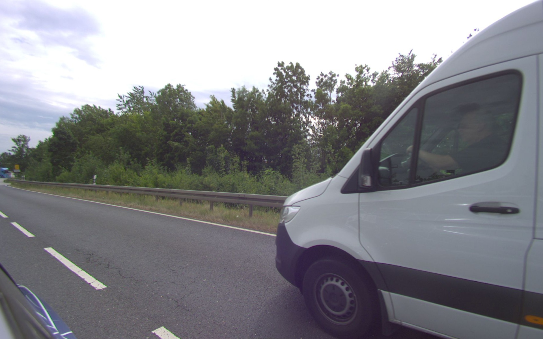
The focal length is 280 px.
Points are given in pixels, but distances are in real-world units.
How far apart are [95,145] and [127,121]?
1012 centimetres

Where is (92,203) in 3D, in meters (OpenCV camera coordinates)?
(-8.59, 1.68, 13.89)

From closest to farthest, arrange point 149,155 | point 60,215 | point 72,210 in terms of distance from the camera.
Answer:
point 60,215 → point 72,210 → point 149,155

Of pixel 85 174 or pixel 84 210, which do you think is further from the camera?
pixel 85 174

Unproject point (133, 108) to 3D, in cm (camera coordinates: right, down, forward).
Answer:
(-1785, -783, 3752)

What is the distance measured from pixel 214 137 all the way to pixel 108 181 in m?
9.07

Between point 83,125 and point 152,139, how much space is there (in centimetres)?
1993

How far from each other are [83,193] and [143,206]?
832cm

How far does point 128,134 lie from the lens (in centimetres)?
3069

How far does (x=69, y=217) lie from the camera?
9448 mm

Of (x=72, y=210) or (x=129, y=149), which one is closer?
(x=72, y=210)

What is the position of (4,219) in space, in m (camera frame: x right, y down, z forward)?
(-8.61, 1.62, 9.27)

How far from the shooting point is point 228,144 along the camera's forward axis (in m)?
23.3

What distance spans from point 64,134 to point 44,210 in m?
25.2

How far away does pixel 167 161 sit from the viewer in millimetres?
26574

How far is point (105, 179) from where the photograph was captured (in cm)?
2243

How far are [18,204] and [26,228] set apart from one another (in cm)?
911

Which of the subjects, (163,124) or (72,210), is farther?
(163,124)

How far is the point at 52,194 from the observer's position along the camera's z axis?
69.4ft

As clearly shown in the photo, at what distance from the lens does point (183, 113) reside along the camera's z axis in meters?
27.8

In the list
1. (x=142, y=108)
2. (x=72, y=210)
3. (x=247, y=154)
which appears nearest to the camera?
(x=72, y=210)

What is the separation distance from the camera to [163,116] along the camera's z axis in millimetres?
31442

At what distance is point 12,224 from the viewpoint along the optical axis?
8354mm
